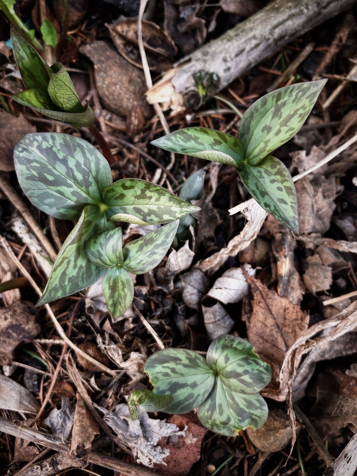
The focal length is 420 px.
Input: For the plant stem at (102, 144) and the speckled leaf at (75, 259), whose distance to the camera is larger?
Output: The plant stem
Input: For point (79, 171) and point (5, 270), whose distance to the camera is larger?
Output: Point (5, 270)
Input: How far away does the dry brown leaf at (272, 324) sit from the point where this was shot?
Output: Approx. 271 mm
Input: How far into the scene is the curled dead leaf at (150, 41), counting from the camera?
Output: Approx. 310 mm
